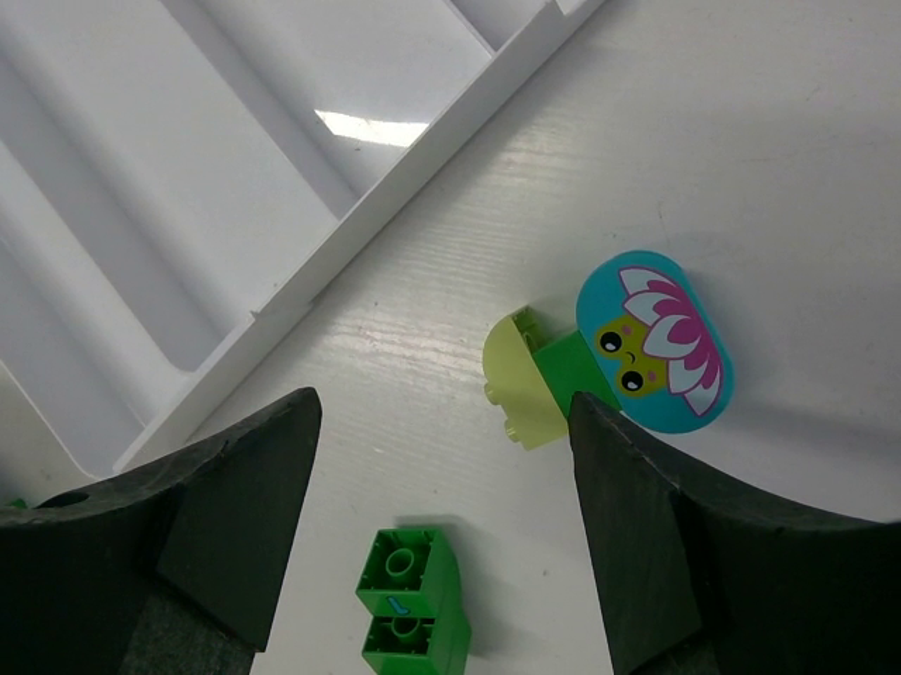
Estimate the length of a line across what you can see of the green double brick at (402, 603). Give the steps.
Physical span ≈ 4.4 cm
Edges: (365, 607), (461, 598)
Span in pixels = √((461 - 365)² + (607 - 598)²) = 96 px
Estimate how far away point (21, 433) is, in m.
0.34
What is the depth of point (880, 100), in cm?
17.6
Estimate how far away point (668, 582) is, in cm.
7.7
